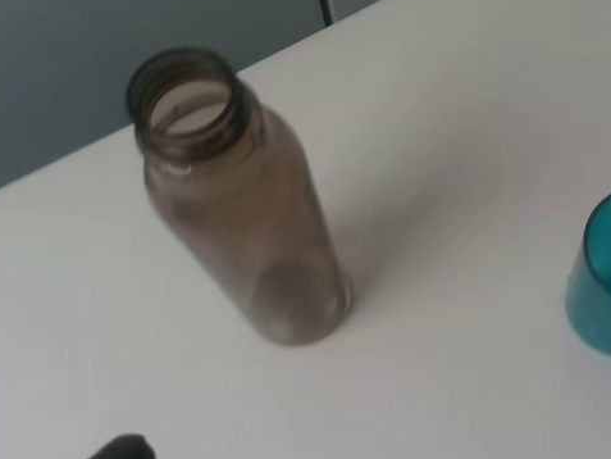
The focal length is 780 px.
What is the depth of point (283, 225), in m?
0.324
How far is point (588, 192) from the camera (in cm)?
48.8
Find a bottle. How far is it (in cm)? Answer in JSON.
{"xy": [228, 182], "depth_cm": 28.6}
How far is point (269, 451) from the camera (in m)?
0.437
